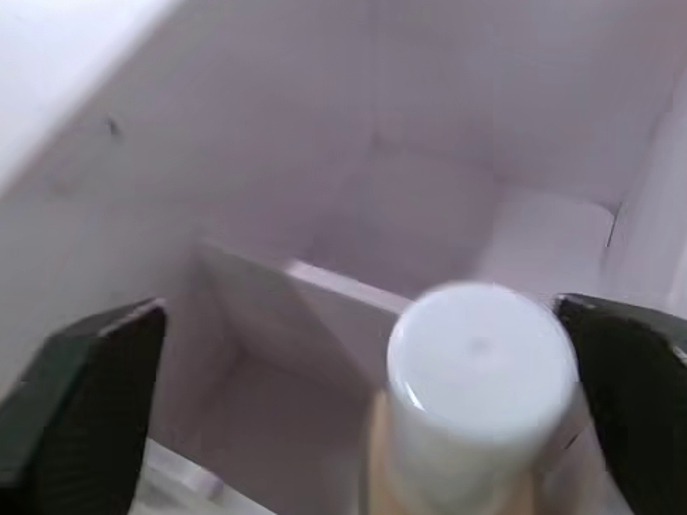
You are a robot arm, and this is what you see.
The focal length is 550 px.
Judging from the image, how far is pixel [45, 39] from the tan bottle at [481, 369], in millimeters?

Approx. 131 mm.

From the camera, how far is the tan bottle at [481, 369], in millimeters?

Approx. 82 mm.

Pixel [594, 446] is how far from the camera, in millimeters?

Approx. 98 mm.

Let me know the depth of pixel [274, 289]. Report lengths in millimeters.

Approx. 163 mm.

